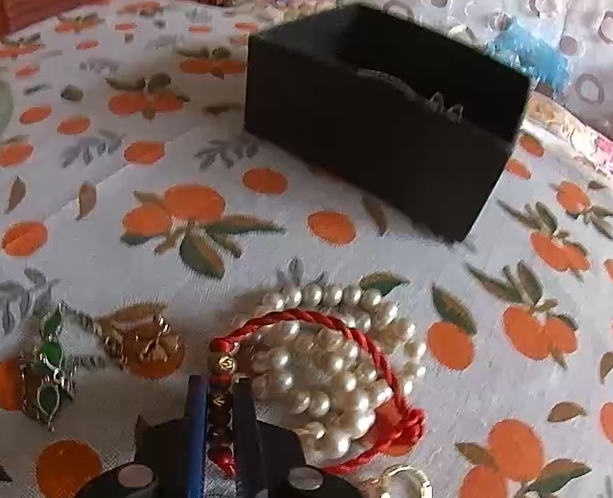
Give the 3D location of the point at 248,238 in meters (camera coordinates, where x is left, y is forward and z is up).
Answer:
(0.023, 0.177, 0.004)

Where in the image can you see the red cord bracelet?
[393,430]

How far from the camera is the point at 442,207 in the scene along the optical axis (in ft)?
0.627

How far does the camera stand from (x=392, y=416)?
133mm

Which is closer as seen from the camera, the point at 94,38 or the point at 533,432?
the point at 533,432

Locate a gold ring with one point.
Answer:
(400, 480)

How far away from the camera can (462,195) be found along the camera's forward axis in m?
0.181

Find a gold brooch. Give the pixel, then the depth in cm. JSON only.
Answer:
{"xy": [144, 338], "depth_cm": 13.7}

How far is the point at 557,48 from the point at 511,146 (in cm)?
198.0

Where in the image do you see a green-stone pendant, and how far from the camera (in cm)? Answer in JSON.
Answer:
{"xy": [48, 374], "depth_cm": 11.3}

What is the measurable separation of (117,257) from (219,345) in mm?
62

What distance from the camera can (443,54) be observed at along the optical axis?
257 millimetres

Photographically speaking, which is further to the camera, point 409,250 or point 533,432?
point 409,250

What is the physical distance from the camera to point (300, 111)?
0.201m

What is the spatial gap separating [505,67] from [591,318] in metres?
0.156

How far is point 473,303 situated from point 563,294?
63 millimetres

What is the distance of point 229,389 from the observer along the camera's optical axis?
11.3cm

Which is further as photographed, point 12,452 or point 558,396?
point 558,396

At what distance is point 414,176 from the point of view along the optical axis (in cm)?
19.0

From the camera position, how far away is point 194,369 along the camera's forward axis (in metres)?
0.133

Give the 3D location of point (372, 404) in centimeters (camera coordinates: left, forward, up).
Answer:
(-2.1, 12.4, -4.5)
